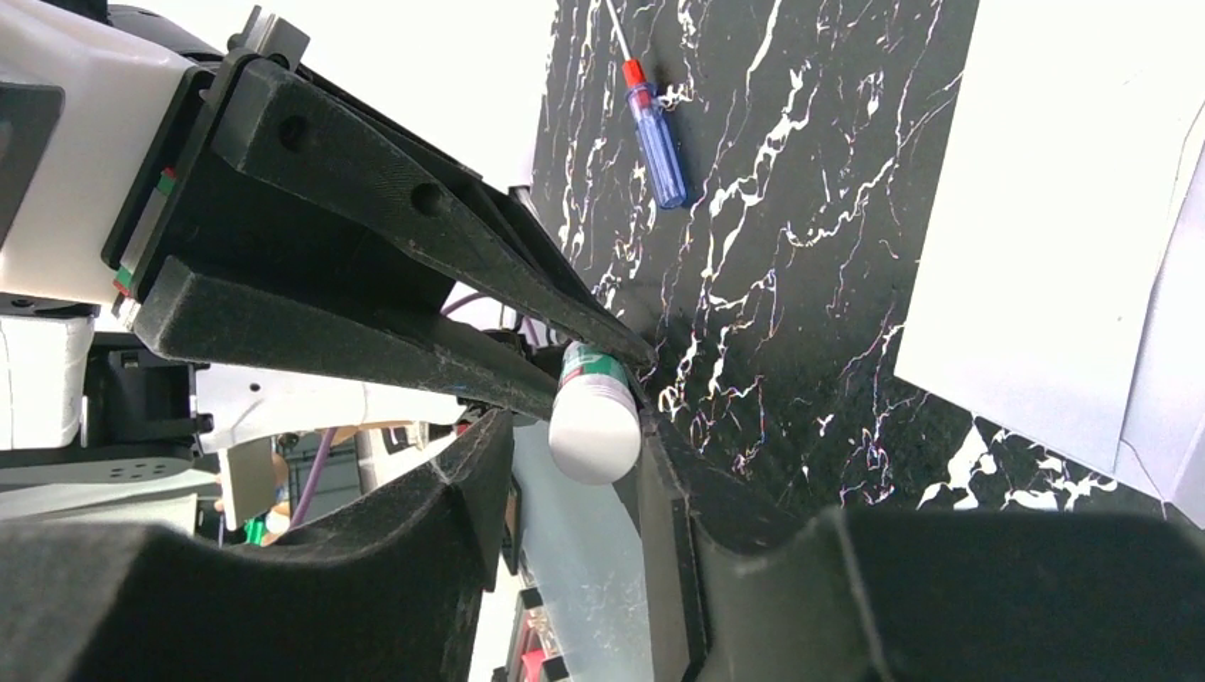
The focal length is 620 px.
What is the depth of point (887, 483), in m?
0.304
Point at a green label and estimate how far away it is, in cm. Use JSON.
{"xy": [587, 361], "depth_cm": 16.6}
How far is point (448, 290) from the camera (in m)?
0.195
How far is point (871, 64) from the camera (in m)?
0.286
